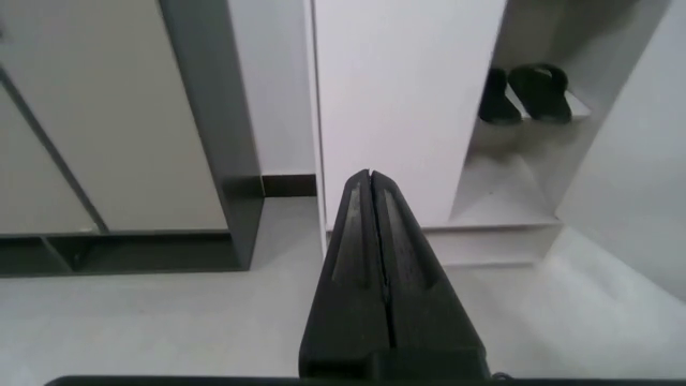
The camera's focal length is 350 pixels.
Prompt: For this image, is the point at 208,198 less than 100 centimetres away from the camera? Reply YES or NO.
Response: YES

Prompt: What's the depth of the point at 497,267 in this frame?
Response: Approximately 76.1 centimetres

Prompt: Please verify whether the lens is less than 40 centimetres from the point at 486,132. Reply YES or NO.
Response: NO

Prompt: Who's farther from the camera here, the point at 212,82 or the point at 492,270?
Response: The point at 492,270

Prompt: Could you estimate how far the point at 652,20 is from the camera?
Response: Approximately 47.1 centimetres

